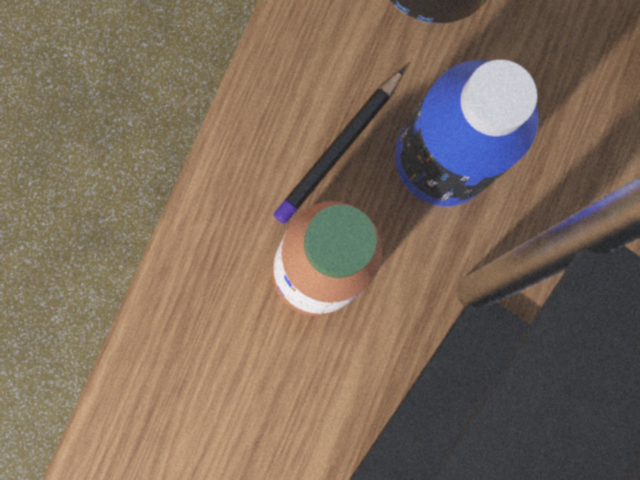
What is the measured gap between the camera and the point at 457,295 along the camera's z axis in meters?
0.658

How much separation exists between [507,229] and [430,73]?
9.0 cm

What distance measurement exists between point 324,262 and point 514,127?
9.8 centimetres

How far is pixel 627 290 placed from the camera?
17.98 inches

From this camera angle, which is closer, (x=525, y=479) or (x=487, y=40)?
(x=525, y=479)

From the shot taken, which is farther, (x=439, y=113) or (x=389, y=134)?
(x=389, y=134)

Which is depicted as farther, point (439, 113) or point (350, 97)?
point (350, 97)

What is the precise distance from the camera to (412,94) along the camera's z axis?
0.672 m

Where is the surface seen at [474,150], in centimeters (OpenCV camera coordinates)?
(6.8, -3.9, 56.9)

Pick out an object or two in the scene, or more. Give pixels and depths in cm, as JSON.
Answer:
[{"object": "pencil", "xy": [336, 150], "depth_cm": 65.6}]

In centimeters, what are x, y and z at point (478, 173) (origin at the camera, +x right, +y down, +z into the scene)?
(7.1, -3.0, 58.2)

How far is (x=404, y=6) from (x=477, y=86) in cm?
13.3

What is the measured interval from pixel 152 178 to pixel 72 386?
0.822 feet

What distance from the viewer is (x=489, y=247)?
26.14 inches

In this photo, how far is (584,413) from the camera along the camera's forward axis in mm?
449

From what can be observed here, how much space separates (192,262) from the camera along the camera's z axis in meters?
0.647

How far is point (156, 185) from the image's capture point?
147.8 centimetres

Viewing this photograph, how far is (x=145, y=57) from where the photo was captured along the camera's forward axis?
4.917 feet
